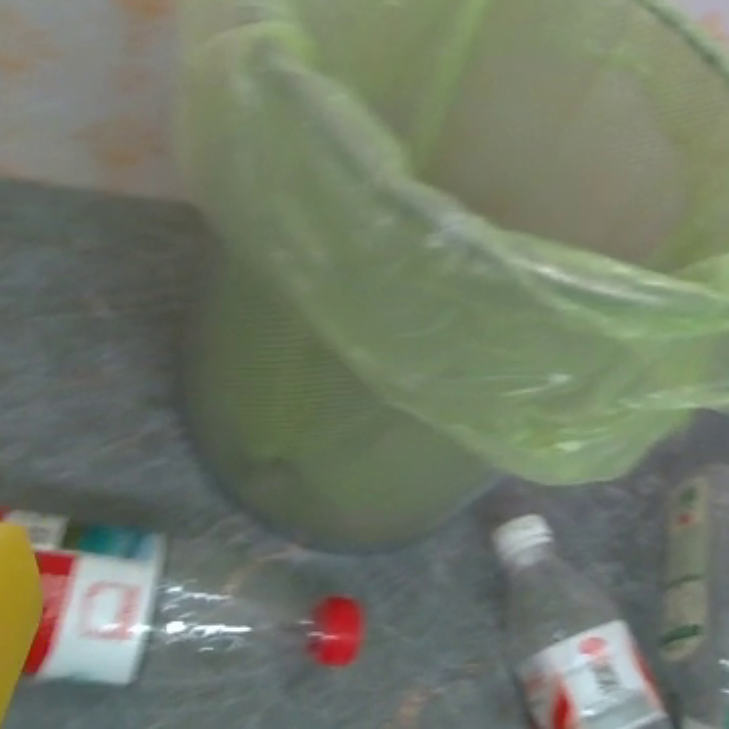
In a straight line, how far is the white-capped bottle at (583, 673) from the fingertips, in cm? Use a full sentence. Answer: The distance separating the white-capped bottle at (583, 673) from the fingertips is 36.4 cm.
